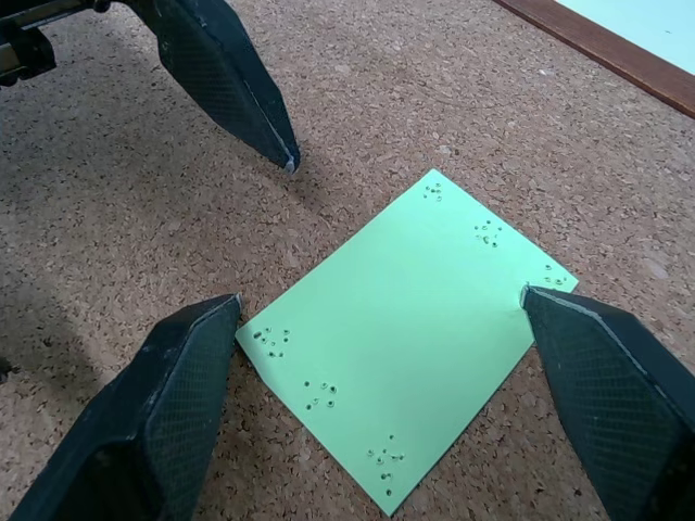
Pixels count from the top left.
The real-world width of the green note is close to 52 millimeters.
